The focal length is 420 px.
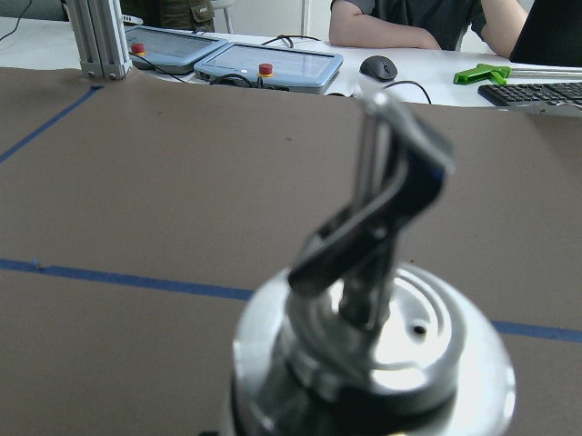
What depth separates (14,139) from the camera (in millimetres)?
476

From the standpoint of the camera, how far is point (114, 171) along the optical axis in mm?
432

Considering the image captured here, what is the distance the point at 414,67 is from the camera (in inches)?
41.51

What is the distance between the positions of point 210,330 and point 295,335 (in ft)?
0.468

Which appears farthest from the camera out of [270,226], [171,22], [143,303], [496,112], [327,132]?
[171,22]

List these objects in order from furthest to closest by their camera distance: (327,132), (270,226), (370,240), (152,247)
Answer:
(327,132) → (270,226) → (152,247) → (370,240)

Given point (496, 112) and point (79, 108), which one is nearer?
point (79, 108)

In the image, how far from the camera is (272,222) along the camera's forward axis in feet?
1.229

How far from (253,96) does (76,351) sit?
0.437 meters

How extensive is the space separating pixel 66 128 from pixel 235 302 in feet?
1.144

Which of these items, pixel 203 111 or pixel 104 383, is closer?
pixel 104 383

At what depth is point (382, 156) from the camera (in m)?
0.128

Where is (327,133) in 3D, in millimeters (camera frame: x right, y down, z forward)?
(45, -105, 525)

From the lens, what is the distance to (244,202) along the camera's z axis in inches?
15.67

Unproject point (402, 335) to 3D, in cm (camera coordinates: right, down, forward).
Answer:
(4.1, 4.4, 15.5)

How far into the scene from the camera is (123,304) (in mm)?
294

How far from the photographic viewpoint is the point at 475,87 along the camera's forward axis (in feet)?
3.140

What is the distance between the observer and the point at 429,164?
121 millimetres

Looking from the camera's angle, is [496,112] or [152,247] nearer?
[152,247]

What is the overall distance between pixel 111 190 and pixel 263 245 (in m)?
0.167

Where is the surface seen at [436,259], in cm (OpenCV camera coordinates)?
(11.9, 3.5, 34.7)

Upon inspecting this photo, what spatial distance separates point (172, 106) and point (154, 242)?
282 millimetres

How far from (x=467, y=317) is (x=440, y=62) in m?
1.034
